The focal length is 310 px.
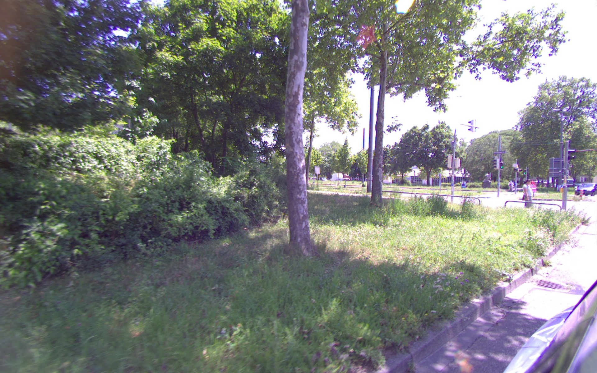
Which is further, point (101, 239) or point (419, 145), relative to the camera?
point (419, 145)

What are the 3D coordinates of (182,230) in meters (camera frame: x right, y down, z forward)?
(-2.00, 0.81, 5.51)

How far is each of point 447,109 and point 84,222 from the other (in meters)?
14.9

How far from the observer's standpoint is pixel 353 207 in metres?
12.1

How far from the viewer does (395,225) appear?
820 cm

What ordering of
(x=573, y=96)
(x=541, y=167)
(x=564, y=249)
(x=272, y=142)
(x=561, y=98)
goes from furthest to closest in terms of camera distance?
(x=541, y=167) > (x=573, y=96) > (x=561, y=98) > (x=272, y=142) > (x=564, y=249)

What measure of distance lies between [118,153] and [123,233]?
543 centimetres

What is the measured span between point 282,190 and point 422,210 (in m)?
4.46

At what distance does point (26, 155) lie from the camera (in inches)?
300

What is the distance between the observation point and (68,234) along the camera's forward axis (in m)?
4.14

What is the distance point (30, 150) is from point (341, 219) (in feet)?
27.2

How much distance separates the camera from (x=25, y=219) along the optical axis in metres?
4.05

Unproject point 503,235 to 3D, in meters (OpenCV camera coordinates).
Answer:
(4.39, 1.07, 6.49)

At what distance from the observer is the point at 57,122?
4275 mm

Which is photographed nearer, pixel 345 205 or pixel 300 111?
pixel 300 111

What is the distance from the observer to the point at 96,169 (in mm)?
8739

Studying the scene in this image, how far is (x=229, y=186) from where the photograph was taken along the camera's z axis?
324 inches

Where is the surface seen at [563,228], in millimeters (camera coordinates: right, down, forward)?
(6856, 1118, 7865)

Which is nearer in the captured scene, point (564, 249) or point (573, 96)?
point (564, 249)

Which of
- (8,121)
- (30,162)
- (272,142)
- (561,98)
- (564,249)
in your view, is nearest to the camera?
(8,121)

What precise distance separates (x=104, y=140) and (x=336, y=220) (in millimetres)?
7442

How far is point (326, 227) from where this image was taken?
8.12m

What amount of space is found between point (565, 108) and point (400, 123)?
5105cm
